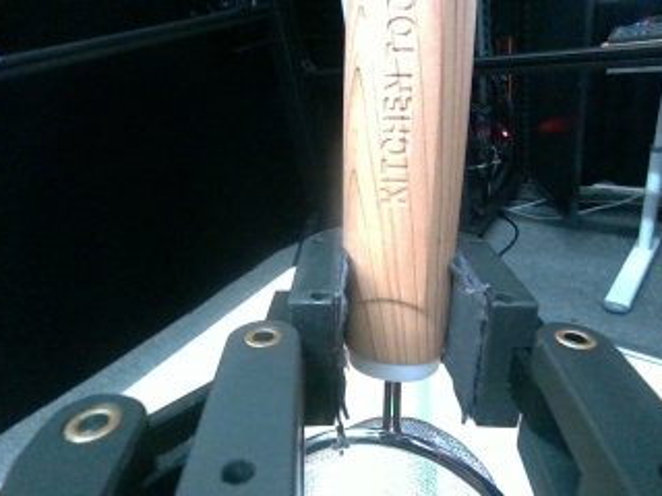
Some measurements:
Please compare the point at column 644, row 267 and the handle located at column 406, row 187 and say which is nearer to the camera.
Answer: Going with the handle located at column 406, row 187.
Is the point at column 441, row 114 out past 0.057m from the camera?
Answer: yes
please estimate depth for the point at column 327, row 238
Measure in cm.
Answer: I'd estimate 10.5cm.
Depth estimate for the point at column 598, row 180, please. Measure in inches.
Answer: About 74.6in.
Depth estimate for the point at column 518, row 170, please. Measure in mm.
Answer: It's about 1987mm away.
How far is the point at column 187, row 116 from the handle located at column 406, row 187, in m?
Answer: Close to 1.247m.
